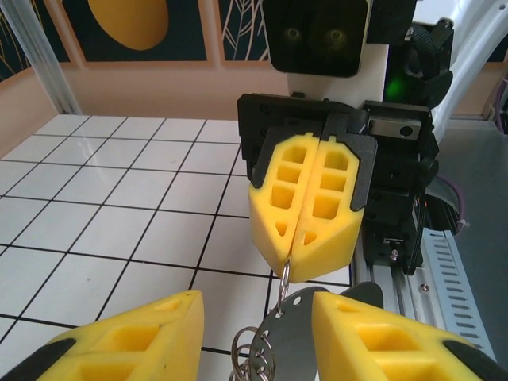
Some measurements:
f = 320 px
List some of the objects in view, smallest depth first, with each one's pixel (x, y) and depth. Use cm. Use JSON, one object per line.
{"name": "framed wall art", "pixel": [241, 32], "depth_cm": 65.1}
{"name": "framed wall art", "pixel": [105, 31], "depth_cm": 69.9}

